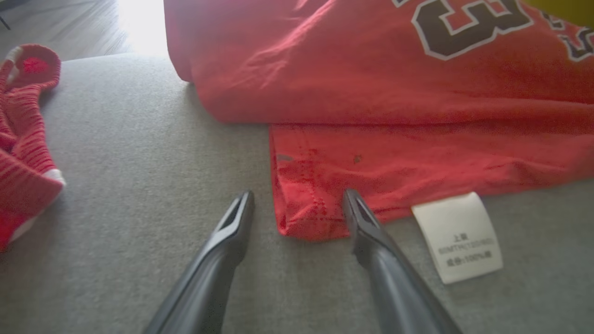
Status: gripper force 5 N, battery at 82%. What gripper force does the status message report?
The reported gripper force is 5 N.

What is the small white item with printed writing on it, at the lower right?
A fabric care label

Of the two, the spot at pixel (70, 68) and the spot at pixel (385, 52), which one is farther back?
the spot at pixel (70, 68)

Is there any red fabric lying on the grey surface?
Yes, there is red fabric on the grey surface.

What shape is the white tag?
Roughly rectangular

Guess how far the label @ (456, 237) is from the lens. Roughly is fine.
I'd estimate 9 cm.

Let me know the depth of the garment @ (371, 93). Roughly is fine.
Somewhere near 13 cm.

